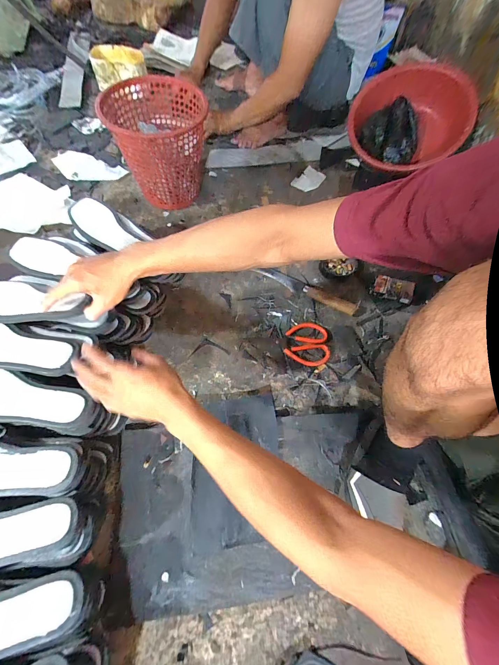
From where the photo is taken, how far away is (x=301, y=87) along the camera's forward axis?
0.839 m

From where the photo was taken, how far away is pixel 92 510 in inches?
19.21

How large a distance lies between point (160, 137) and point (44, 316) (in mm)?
474

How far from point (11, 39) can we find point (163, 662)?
2.116 metres

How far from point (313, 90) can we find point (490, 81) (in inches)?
19.54

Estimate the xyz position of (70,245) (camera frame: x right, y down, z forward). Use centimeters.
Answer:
(-38.1, -18.6, 58.7)

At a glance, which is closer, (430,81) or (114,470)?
(114,470)

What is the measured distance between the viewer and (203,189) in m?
0.853

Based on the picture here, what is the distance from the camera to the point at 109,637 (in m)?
0.422

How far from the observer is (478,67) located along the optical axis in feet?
2.681

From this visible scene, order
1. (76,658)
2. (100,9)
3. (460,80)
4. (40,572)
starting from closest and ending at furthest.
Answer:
(76,658) → (40,572) → (460,80) → (100,9)

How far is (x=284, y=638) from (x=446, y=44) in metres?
1.555

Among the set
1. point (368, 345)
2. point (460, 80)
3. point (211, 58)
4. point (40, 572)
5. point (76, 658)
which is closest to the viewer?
point (76, 658)

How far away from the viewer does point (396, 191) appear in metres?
0.271

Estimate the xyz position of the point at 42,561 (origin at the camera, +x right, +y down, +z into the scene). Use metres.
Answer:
(-0.295, 0.326, 0.392)

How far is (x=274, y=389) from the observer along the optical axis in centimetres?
62.4

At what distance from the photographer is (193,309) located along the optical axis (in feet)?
2.274

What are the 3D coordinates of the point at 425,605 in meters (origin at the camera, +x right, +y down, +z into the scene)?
(0.120, 0.186, 0.187)

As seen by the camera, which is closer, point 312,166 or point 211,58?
point 312,166

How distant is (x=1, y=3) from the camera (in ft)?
3.703

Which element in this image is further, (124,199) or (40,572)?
(124,199)

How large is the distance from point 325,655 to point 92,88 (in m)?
1.937

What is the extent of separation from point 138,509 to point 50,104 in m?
1.391
